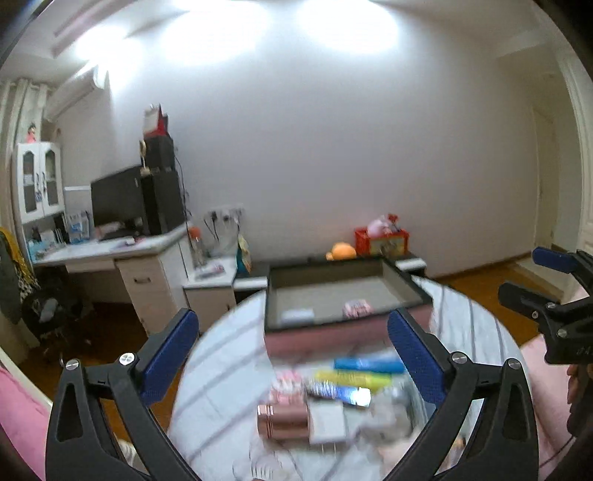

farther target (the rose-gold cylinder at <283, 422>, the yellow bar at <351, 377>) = yellow bar
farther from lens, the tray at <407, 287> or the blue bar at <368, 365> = tray
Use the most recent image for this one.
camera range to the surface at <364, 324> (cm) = 31.5
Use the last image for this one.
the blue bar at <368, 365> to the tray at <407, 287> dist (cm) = 19.7
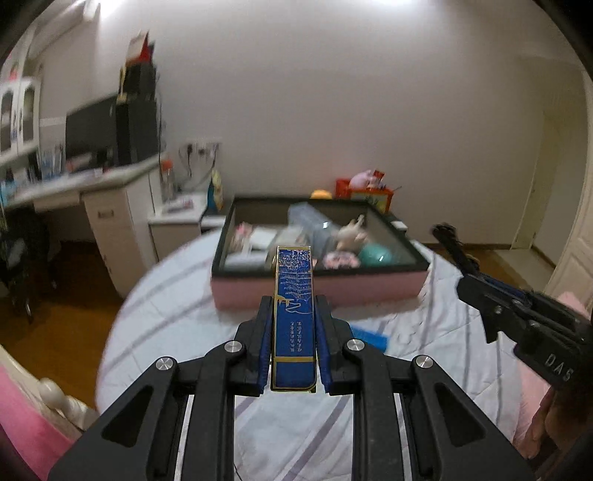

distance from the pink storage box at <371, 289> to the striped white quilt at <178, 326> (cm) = 23.4
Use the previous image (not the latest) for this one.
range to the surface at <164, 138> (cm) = 110.3
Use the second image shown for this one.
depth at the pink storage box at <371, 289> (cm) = 27.1
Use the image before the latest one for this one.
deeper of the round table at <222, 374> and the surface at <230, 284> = surface at <230, 284>
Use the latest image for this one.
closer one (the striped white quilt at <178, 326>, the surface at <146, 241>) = striped white quilt at <178, 326>
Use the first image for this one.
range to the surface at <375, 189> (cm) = 146.9
